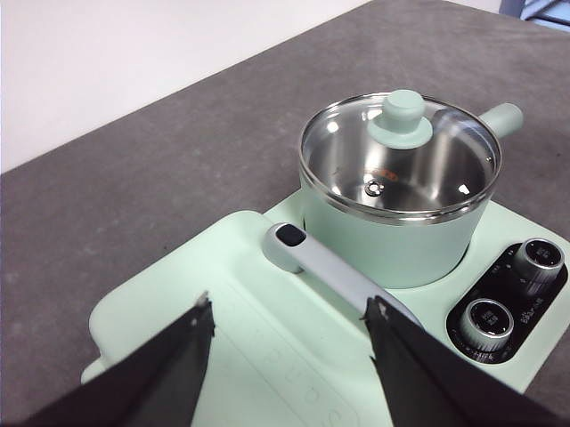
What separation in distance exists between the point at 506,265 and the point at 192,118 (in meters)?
0.487

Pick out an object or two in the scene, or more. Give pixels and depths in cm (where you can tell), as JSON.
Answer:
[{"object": "glass lid", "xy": [400, 158]}, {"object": "flat griddle cover", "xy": [258, 347], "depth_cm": 27.7}, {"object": "small steamer", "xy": [392, 245], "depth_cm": 29.6}]

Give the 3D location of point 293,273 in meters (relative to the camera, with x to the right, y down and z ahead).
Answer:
(0.001, 0.047, 0.315)

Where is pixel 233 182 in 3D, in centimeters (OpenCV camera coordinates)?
(-7.6, -4.1, 52.8)

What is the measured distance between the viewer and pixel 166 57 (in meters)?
0.655

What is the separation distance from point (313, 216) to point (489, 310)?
149 mm

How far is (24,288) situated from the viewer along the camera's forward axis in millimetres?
431

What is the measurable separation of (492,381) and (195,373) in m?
0.069

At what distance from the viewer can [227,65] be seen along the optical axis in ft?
2.455

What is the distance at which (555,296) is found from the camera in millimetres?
323

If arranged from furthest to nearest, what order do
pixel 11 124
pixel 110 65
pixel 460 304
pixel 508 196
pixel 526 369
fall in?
1. pixel 110 65
2. pixel 11 124
3. pixel 508 196
4. pixel 460 304
5. pixel 526 369

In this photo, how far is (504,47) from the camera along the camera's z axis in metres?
0.734

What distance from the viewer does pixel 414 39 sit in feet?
2.554

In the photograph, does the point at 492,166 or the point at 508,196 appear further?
the point at 508,196

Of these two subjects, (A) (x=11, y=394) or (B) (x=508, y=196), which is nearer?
(A) (x=11, y=394)

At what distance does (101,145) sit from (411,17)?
2.177ft

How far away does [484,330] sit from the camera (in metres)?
0.287

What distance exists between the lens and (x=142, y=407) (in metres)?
0.077
